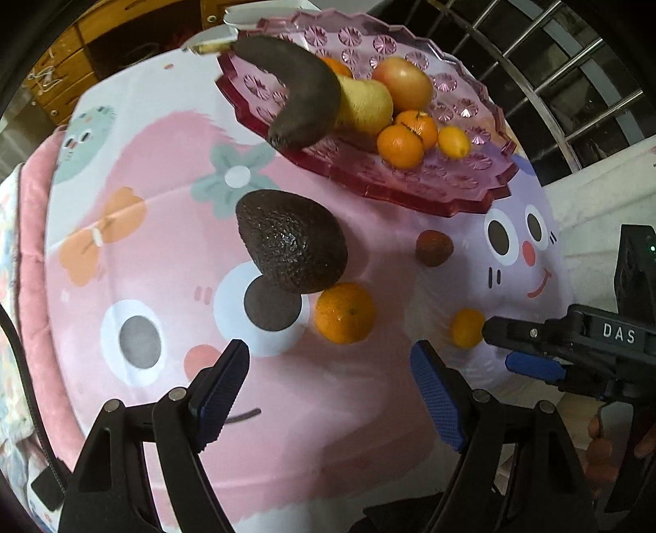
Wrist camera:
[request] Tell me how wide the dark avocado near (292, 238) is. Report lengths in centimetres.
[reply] 5.4 centimetres.
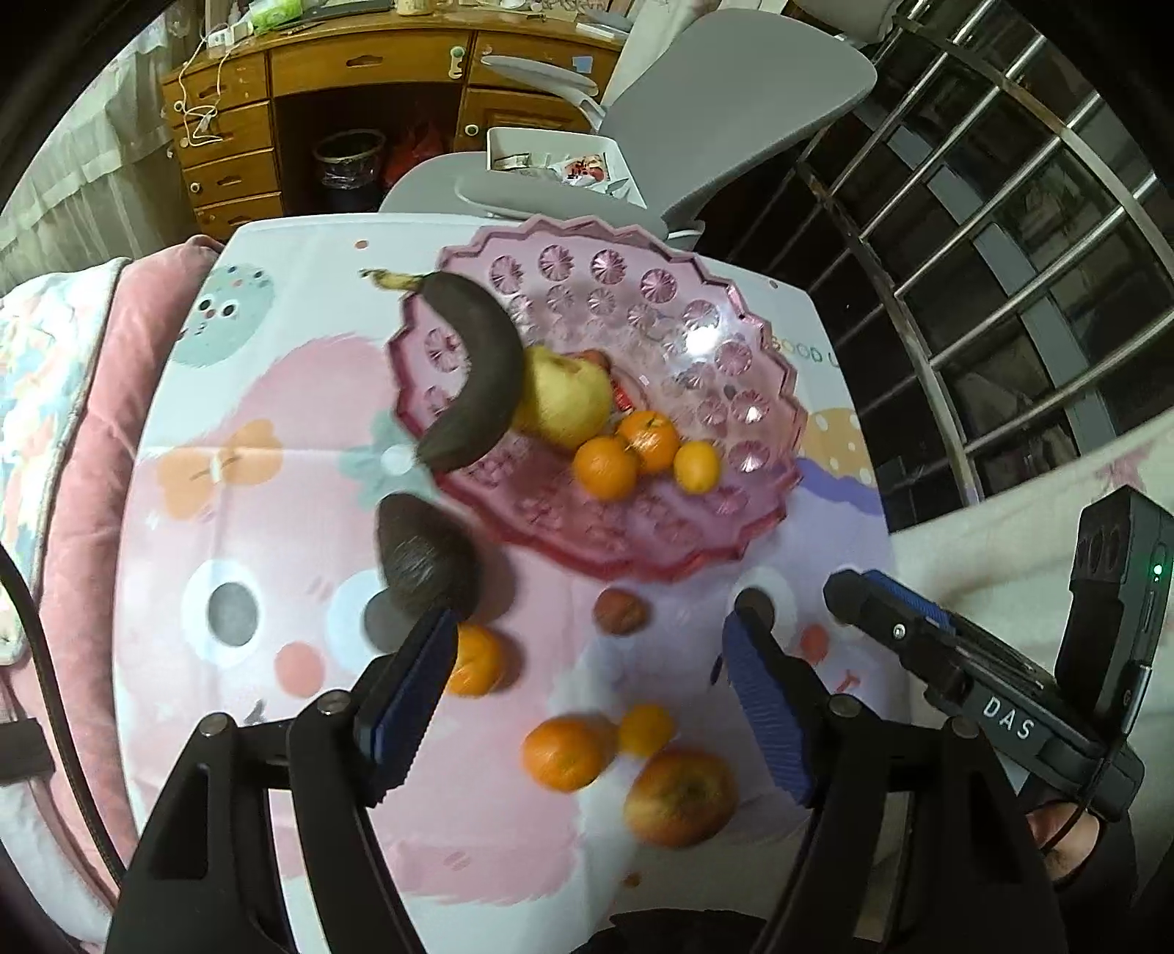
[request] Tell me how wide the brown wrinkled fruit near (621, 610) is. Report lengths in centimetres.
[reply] 3.3 centimetres.
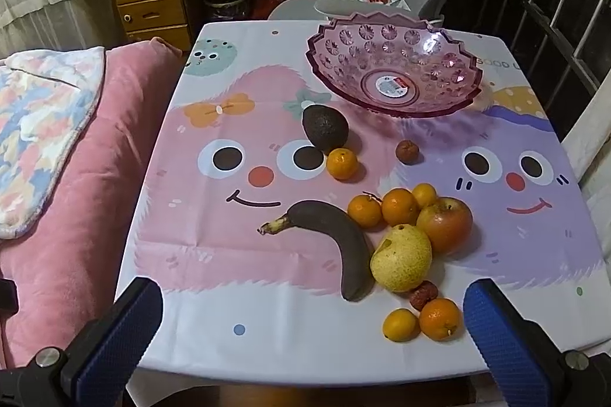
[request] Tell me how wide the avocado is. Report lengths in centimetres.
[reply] 5.5 centimetres.
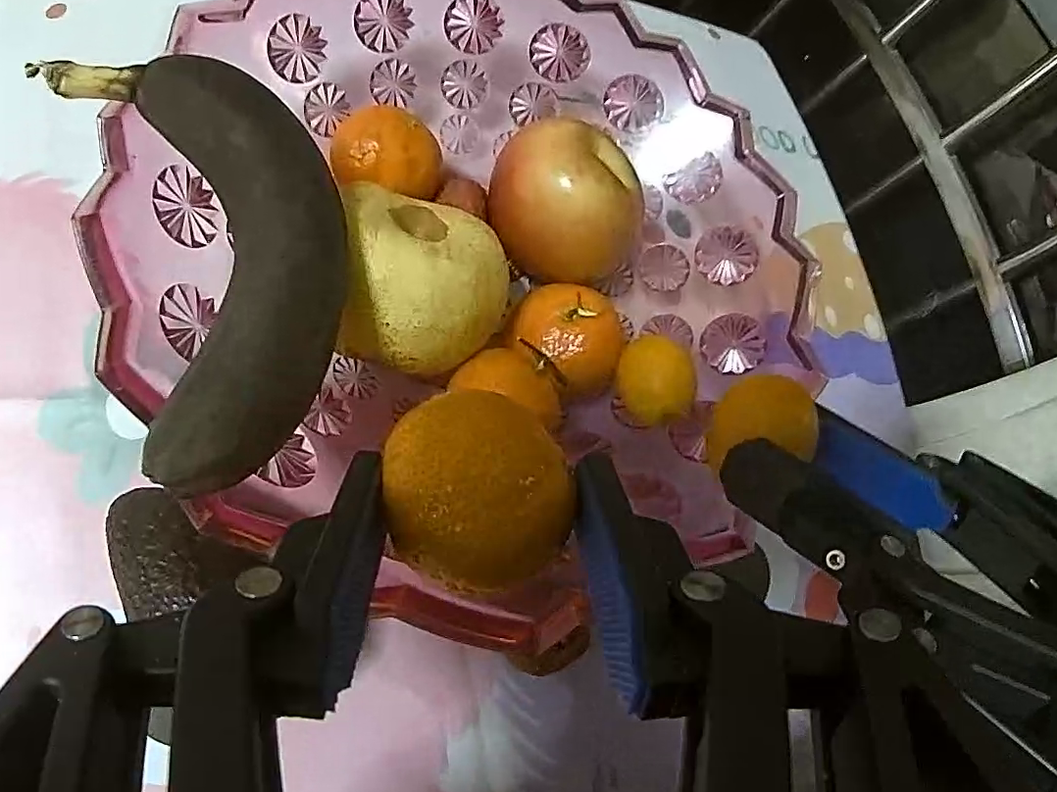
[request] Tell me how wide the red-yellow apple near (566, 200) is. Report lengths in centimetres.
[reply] 5.8 centimetres.
